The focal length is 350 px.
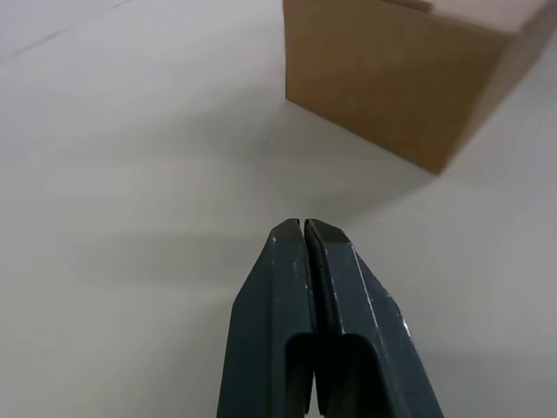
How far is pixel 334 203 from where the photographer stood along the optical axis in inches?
5.05

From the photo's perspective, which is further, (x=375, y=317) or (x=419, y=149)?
(x=419, y=149)

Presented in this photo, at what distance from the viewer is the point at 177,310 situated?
0.099 meters

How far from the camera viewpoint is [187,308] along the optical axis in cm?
9.9

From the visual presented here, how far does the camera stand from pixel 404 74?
122 millimetres

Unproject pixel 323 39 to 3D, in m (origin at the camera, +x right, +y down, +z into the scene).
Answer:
(0.018, -0.068, 0.137)

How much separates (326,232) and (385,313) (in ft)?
0.081

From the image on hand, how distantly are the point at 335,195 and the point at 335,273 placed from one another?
67mm

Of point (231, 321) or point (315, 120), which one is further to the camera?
point (315, 120)

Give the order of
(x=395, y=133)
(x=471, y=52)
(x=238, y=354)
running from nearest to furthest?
(x=238, y=354) → (x=471, y=52) → (x=395, y=133)

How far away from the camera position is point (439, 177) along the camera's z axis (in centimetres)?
13.6

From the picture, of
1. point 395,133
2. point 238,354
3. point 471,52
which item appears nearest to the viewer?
point 238,354

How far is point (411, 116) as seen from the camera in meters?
0.131

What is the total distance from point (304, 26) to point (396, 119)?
0.175 feet

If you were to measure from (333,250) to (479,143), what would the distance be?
0.114 metres

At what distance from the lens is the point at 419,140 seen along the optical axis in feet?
0.445

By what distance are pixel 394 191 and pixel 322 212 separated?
1.19 inches

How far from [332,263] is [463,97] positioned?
0.270 feet

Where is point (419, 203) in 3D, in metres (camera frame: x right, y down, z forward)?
(0.052, -0.003, 0.127)

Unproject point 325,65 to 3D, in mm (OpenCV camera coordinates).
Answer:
(20, -61, 144)

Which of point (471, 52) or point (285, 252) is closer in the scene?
point (285, 252)

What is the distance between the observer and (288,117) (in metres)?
0.164

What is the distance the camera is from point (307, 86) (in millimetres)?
159
